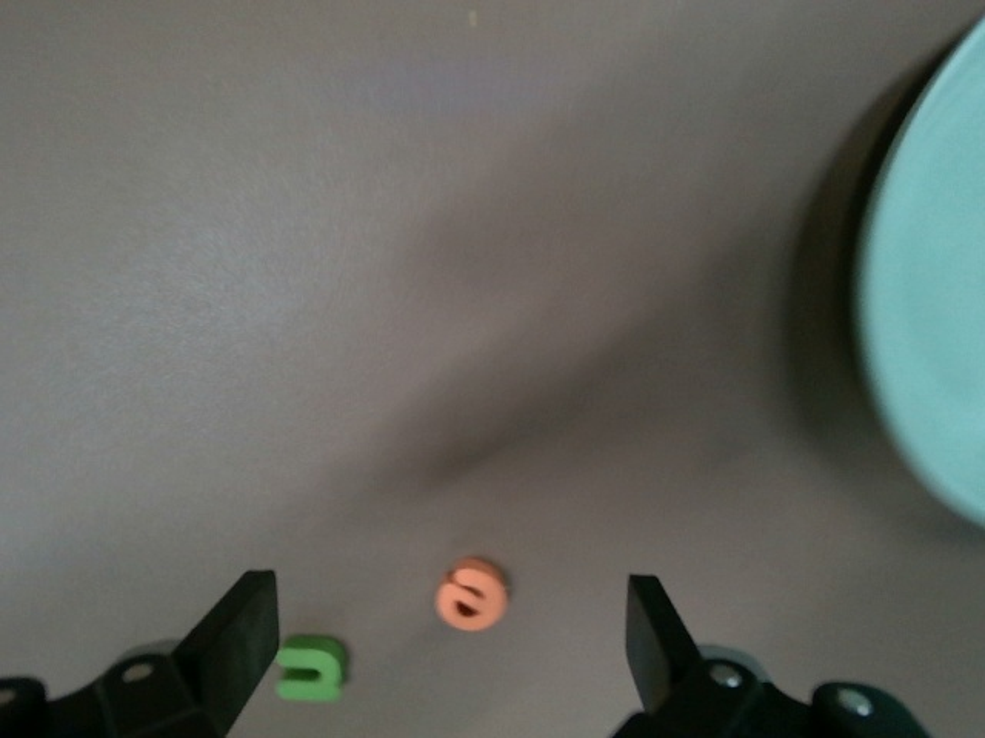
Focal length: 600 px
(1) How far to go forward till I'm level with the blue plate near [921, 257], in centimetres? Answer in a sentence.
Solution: The approach-axis offset between the TCP and the blue plate near [921, 257] is 4.6 cm.
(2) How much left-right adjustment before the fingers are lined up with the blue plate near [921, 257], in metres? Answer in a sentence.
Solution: With respect to the gripper tips, the lateral displacement of the blue plate near [921, 257] is 0.155 m right.
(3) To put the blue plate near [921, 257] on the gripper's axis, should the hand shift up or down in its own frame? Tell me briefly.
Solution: It's up in the gripper's frame.
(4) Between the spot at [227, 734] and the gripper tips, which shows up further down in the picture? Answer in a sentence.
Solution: The spot at [227, 734] is further down in the picture.
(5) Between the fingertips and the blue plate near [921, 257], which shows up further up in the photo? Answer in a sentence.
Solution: In the photo, the blue plate near [921, 257] appears further up.
